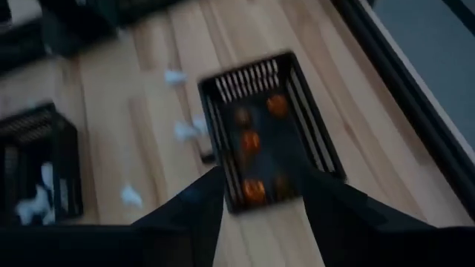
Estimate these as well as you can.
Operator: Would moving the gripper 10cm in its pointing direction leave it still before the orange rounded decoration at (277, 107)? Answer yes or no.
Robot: yes
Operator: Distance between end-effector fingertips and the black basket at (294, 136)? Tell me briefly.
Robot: Around 19.0cm, I'd say.
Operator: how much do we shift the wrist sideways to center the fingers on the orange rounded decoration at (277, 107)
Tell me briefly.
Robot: Roughly 3.7cm right for the orange rounded decoration at (277, 107).
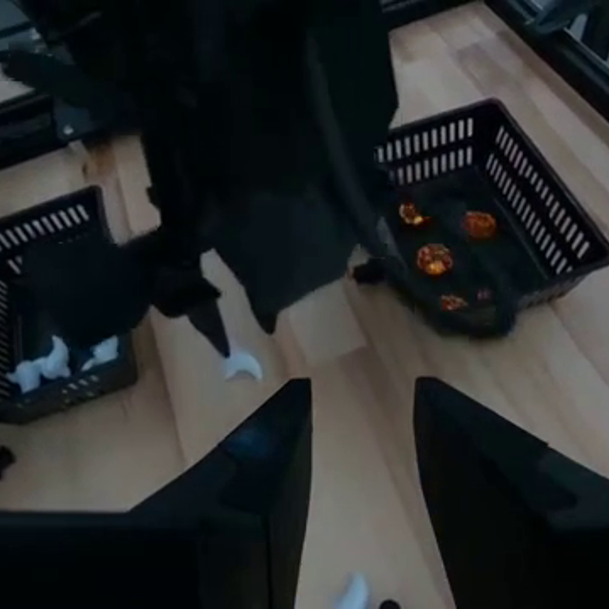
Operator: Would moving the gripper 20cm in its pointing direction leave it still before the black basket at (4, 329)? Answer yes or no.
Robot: yes
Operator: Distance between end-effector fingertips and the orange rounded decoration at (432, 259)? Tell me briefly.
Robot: Around 29.0cm, I'd say.
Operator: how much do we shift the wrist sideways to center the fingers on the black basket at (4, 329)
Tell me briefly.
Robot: Roughly 23.1cm left for the black basket at (4, 329).
